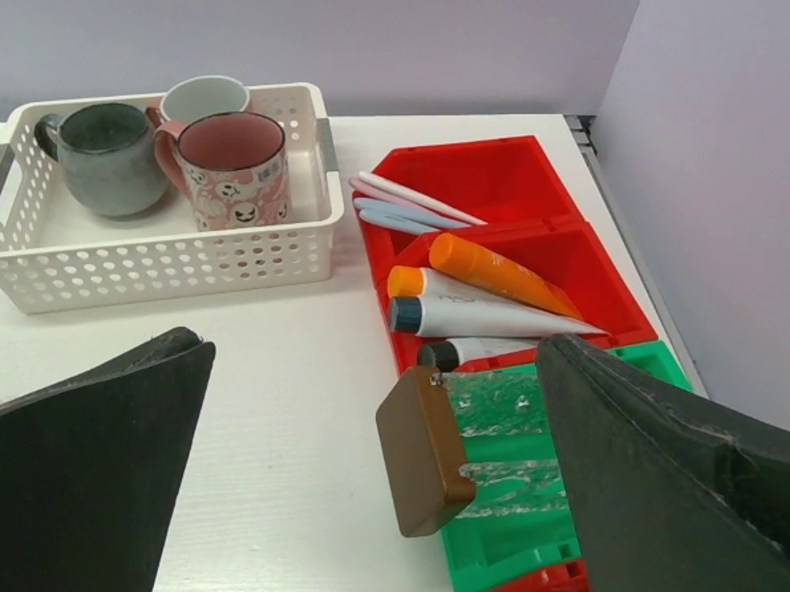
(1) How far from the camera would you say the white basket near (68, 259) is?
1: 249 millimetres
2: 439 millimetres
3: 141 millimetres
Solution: 2
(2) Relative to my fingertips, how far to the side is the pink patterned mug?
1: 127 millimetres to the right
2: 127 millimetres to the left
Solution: 2
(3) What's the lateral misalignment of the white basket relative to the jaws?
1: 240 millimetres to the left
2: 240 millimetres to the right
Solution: 1
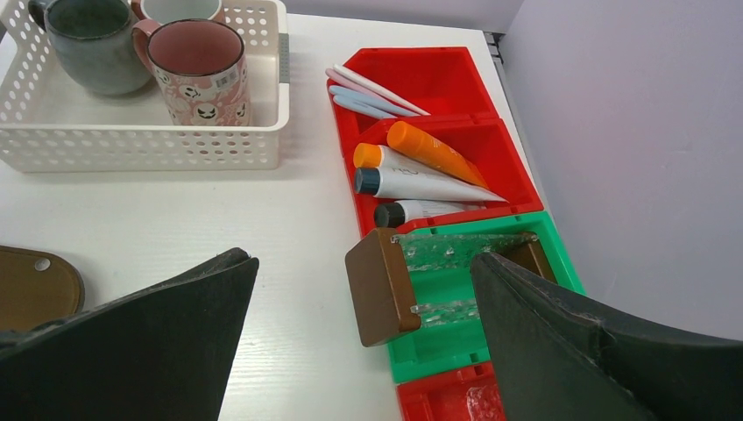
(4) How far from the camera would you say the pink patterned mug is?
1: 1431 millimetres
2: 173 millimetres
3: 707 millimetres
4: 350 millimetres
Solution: 4
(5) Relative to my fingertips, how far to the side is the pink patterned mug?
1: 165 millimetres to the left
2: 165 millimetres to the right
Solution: 1
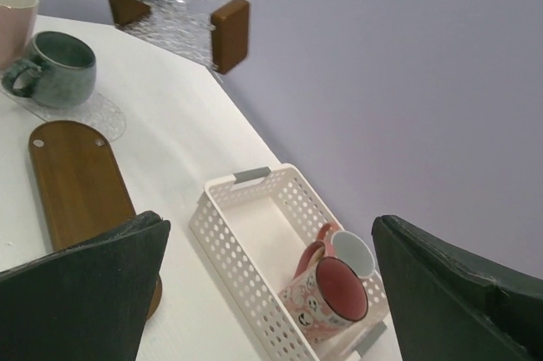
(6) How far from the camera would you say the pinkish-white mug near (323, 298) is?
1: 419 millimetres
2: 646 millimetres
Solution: 1
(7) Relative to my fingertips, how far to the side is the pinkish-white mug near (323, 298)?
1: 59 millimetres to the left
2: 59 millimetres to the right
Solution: 2
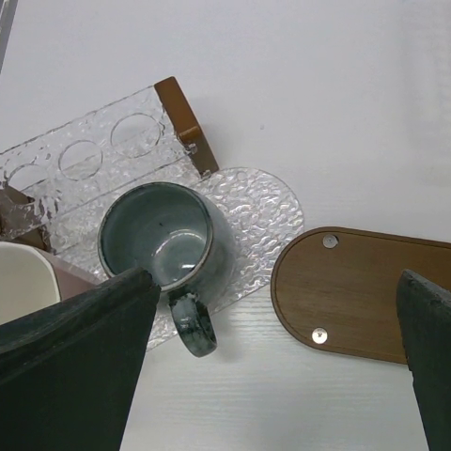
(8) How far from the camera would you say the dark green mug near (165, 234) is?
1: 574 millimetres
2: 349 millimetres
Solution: 2
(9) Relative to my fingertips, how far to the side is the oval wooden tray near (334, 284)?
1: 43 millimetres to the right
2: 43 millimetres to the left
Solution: 1
